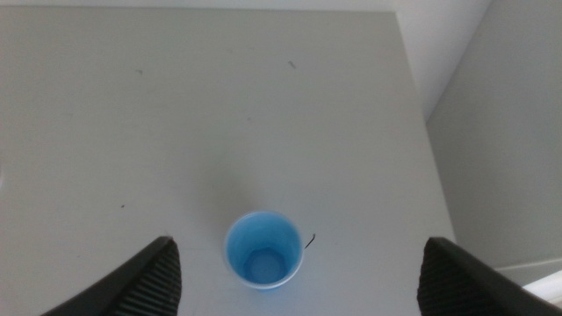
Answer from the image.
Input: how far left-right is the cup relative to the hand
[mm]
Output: 23 mm to the left.
